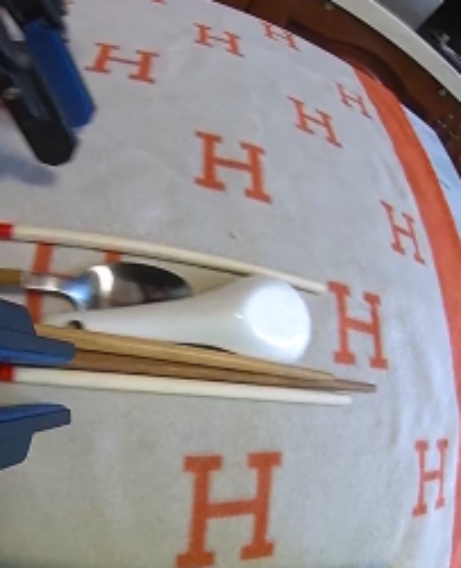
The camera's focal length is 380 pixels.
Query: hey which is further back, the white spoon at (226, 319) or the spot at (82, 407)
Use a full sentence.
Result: As for the white spoon at (226, 319) and the spot at (82, 407), the farther away is the white spoon at (226, 319).
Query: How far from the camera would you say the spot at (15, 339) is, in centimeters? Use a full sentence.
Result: Relative to the camera, the spot at (15, 339) sits at a depth of 8.1 centimeters.
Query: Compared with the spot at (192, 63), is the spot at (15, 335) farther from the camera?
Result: no
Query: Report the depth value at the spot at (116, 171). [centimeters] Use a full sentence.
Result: The spot at (116, 171) has a depth from the camera of 17.4 centimeters.
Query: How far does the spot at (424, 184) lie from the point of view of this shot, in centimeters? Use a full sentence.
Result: The camera's distance to the spot at (424, 184) comes out to 35.2 centimeters.
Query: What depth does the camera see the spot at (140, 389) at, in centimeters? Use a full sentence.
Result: The picture puts the spot at (140, 389) at a depth of 13.4 centimeters.
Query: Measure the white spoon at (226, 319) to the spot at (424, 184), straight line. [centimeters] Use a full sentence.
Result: Taking depth into account, the white spoon at (226, 319) and the spot at (424, 184) are 32.3 centimeters apart.
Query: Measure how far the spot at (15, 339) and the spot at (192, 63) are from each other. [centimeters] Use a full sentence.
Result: The real-world distance between the spot at (15, 339) and the spot at (192, 63) is approximately 25.5 centimeters.
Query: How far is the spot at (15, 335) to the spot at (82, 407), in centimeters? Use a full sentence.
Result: The distance separating the spot at (15, 335) and the spot at (82, 407) is roughly 5.2 centimeters.
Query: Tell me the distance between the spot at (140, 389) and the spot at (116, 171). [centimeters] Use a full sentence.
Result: The estimated distance from the spot at (116, 171) to the spot at (140, 389) is 10.7 centimeters.
